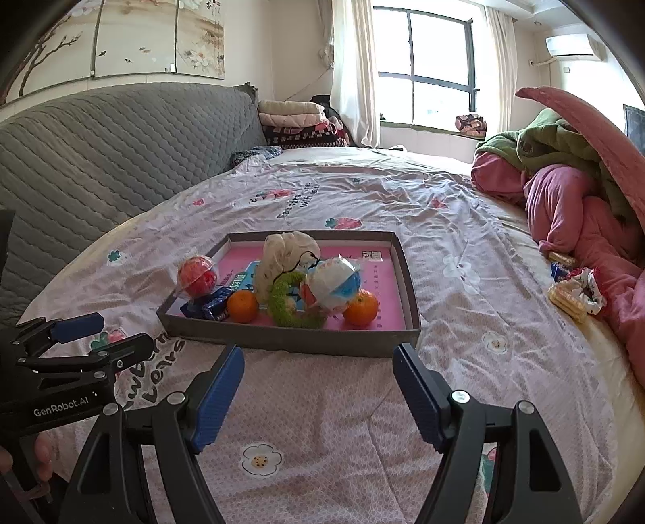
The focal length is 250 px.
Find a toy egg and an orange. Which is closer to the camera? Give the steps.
Toy egg: at (332, 282), depth ~ 21.7 cm
Orange: at (361, 310), depth ~ 25.0 cm
Depths: 21.7 < 25.0
Answer: toy egg
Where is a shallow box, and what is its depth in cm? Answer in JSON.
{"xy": [377, 250], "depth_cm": 40.1}
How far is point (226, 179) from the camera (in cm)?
82.3
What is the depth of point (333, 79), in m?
1.96
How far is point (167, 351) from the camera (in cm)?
24.7
